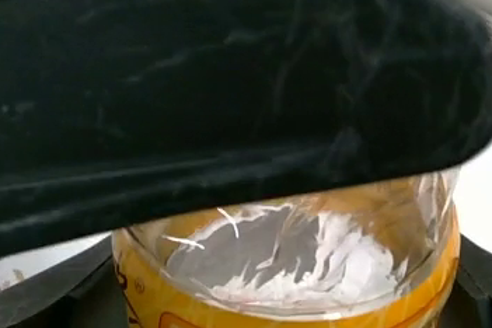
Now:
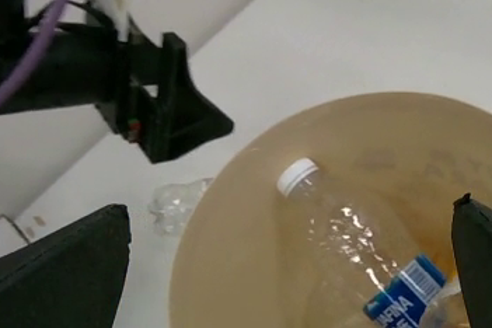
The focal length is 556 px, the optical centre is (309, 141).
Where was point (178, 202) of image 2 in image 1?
out of view
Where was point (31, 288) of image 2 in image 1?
on the gripper
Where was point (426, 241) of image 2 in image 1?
out of view
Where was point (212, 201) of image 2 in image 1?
out of view
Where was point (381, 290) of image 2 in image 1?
out of view
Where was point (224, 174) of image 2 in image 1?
out of view
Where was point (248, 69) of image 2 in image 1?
hidden
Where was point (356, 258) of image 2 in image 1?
out of view
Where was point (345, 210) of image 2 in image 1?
out of view
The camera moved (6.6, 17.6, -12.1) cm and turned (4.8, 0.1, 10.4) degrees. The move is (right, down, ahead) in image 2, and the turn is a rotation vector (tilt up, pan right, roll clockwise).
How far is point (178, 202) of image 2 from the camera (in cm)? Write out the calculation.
In image 1: out of view, so can't triangulate
Depth by eye ~ 64.3 cm
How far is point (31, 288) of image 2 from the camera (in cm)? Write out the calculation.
In image 1: it moves with the camera, so can't triangulate
Depth by eye ~ 9.7 cm
